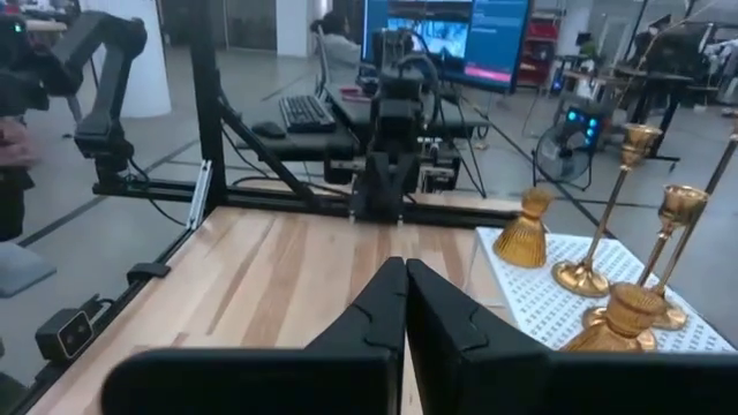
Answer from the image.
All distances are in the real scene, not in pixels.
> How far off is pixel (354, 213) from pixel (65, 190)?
~8.1 ft
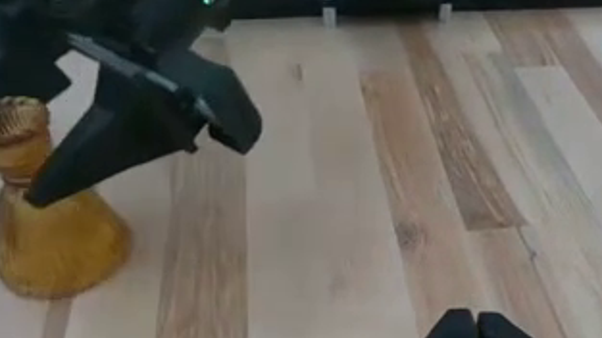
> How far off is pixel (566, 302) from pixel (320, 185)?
~0.6 ft
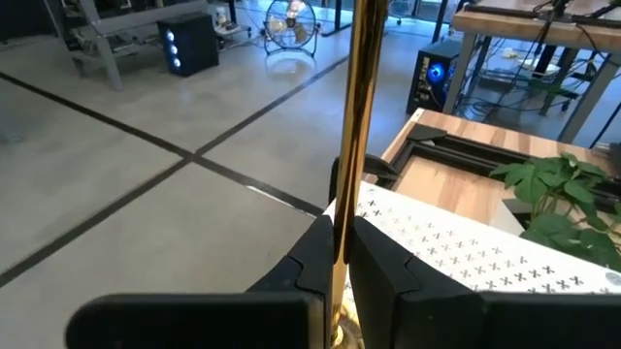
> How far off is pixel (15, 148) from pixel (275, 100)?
~6.1 ft
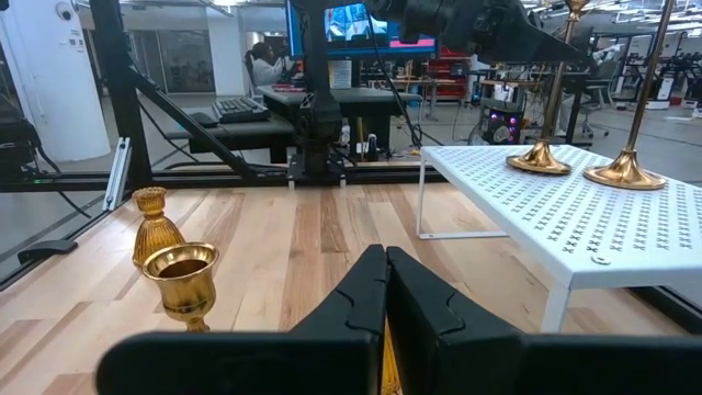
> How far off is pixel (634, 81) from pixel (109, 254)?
~16.9 ft
